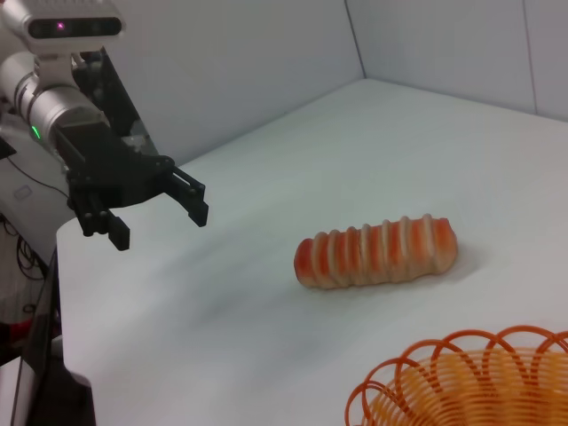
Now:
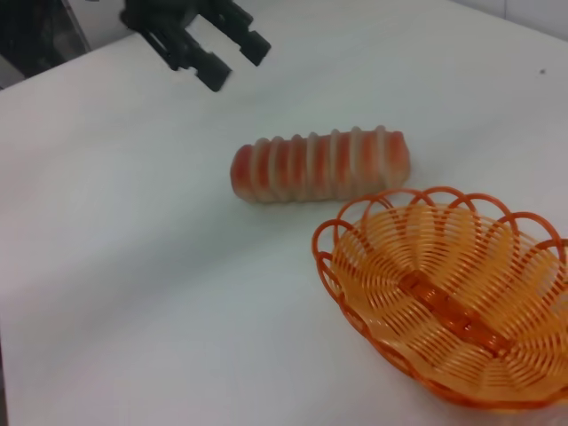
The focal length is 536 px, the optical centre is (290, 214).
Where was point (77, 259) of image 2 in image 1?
[161, 350]
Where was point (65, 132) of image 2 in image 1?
[147, 241]
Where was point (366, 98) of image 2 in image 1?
[413, 192]
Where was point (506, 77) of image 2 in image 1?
[542, 165]
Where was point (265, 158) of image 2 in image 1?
[324, 249]
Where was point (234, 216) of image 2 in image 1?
[299, 304]
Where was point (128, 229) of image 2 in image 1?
[205, 321]
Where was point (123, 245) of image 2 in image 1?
[201, 335]
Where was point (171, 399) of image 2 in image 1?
out of view
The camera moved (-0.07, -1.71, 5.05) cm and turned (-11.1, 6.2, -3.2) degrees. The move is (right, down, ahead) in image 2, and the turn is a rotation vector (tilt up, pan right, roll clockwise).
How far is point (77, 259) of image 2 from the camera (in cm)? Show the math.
Match in image 1: (161, 350)
Lens distortion: small
Corrected for the turn = (161, 350) rotated by (11.1, -6.2, 3.2) degrees = (98, 237)
Disparity in y = 237 - 259 = -22 px
Pixels from centre = 237 - 214 = 23 px
Depth = (focal length * move down - pixels from centre * move ahead) / disparity = (536 * (-1.71) - 23 * 5.05) / (-22) = (-916.56 - 116.15) / (-22) = -1032.71 / (-22) = 46.9 cm
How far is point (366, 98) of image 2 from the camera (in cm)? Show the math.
Match in image 1: (413, 192)
Lens distortion: small
Corrected for the turn = (413, 192) rotated by (11.1, -6.2, 3.2) degrees = (359, 93)
Disparity in x = 359 - 366 = -7 px, too small to triangulate
Estimated depth: about 54.6 cm
